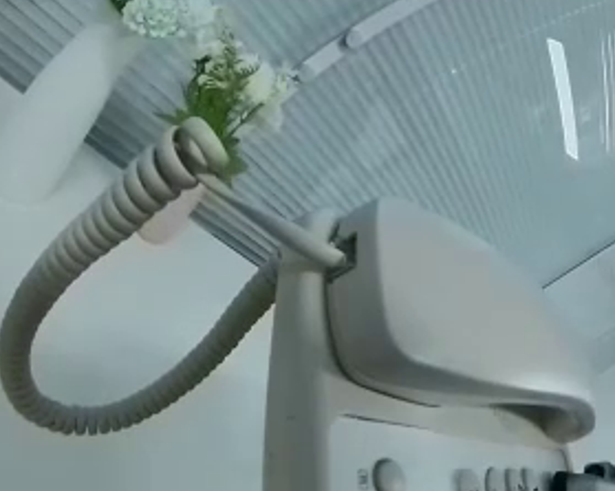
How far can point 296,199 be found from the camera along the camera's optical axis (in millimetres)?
699

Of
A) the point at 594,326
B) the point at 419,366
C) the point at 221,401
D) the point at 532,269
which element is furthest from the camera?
the point at 594,326

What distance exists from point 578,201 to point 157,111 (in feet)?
3.381

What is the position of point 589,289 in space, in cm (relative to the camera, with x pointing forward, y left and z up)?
(107.1, -116.5, -11.4)

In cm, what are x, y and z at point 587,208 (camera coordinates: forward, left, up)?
(80.4, -81.8, 17.5)

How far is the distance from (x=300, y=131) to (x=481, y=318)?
597mm

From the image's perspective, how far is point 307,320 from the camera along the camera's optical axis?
0.064m

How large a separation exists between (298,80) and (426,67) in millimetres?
222

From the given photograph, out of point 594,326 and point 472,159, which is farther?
point 594,326

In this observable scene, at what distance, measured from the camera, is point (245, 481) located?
0.342 metres

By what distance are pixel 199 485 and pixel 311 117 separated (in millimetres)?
571

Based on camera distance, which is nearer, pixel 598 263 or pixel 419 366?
pixel 419 366

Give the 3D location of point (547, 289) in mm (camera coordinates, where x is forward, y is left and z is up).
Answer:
(1010, -868, -117)

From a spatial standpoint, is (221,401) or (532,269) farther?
(532,269)

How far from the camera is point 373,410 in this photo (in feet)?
0.193

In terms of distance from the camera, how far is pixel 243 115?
0.442 metres

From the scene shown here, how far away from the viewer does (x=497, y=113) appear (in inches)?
24.79

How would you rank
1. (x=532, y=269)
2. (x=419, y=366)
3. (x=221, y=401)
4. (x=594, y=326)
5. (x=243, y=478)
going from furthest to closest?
1. (x=594, y=326)
2. (x=532, y=269)
3. (x=221, y=401)
4. (x=243, y=478)
5. (x=419, y=366)

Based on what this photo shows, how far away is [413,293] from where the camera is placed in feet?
0.202

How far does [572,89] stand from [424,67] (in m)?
0.361

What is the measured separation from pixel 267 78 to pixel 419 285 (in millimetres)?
401

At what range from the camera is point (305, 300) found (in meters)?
0.067

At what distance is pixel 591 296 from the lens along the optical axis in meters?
1.109
